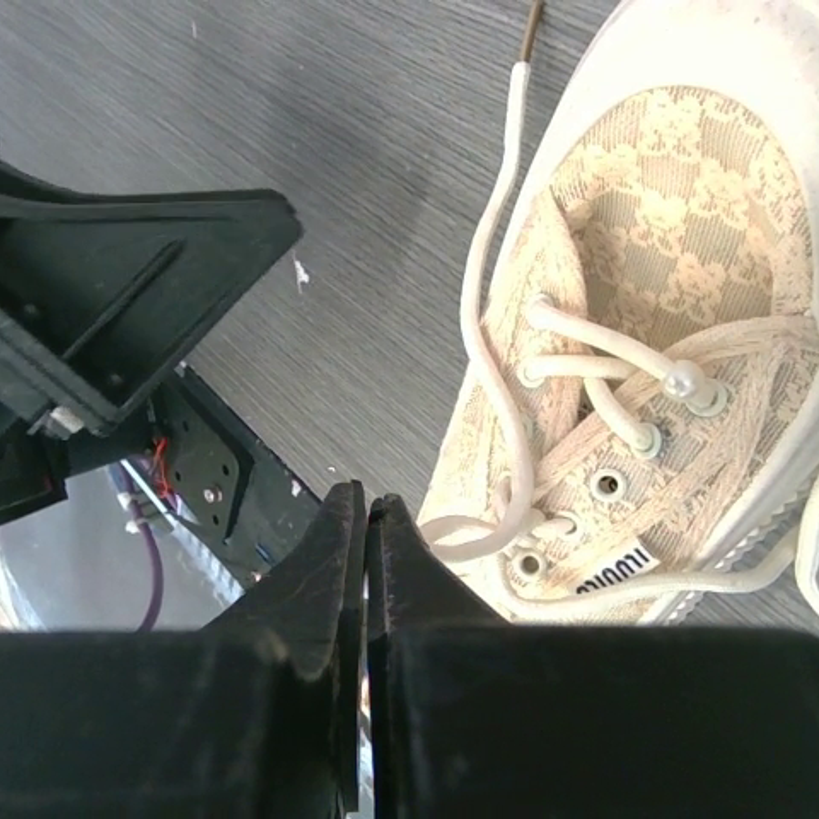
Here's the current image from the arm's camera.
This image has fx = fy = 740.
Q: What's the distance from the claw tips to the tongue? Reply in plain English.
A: 3.0 in away.
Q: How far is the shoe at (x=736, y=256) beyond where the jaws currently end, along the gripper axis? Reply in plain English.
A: About 2.0 in, forward only.
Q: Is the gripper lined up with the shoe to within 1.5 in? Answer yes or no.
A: no
